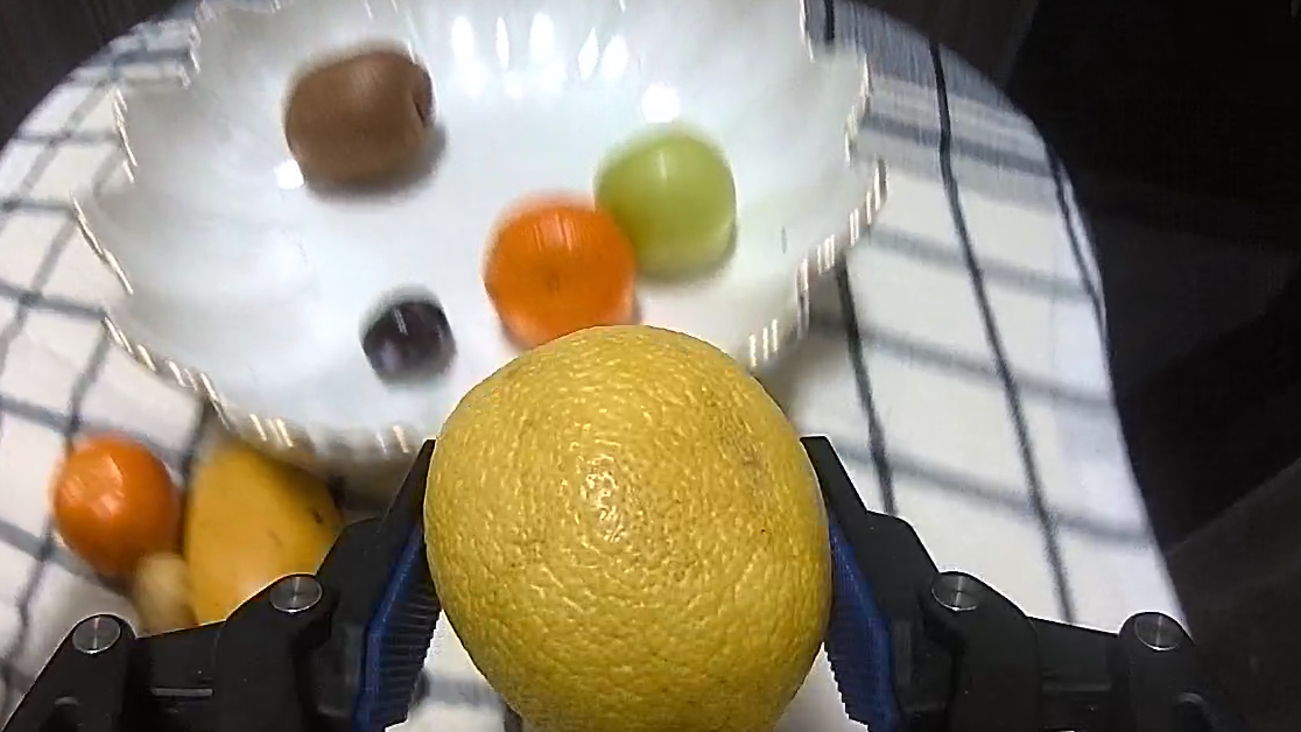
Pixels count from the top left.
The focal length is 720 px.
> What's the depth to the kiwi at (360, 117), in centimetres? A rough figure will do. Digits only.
25
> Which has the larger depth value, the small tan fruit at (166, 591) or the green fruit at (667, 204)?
green fruit
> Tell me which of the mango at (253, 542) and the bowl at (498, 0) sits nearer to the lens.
mango
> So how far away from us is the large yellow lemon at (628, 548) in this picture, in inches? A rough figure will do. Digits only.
3
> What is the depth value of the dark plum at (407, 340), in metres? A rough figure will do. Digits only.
0.21
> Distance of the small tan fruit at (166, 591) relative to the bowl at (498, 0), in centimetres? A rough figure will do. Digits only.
29
